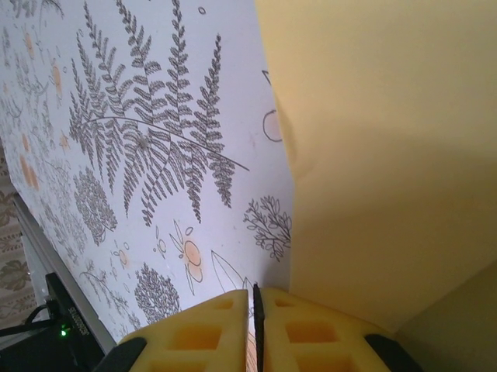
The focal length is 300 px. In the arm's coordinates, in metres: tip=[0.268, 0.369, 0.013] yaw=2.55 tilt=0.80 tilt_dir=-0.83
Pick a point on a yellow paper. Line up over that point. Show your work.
Yellow paper: pixel (385, 84)
Spot straight below the gripper: (261, 296)
Gap right in the picture ≈ 0.033 m
Gap up in the picture ≈ 0.062 m
Picture right, in the arm's axes = (cos(yaw), sin(yaw)) = (cos(2.55), sin(2.55)) = (-0.830, 0.558)
Picture up, in the arm's axes = (-sin(yaw), cos(yaw)) = (-0.558, -0.830)
Move = gap right × picture right + gap up × picture up = 0.033 × (-0.830, 0.558) + 0.062 × (-0.558, -0.830) = (-0.062, -0.033) m
Goal = tip + move = (0.268, 0.369) + (-0.062, -0.033) = (0.206, 0.336) m
Distance to move = √((-0.062)² + (-0.033)²) = 0.070 m
Lined up to begin with (within 0.02 m)? 0.070 ≥ 0.02, so no
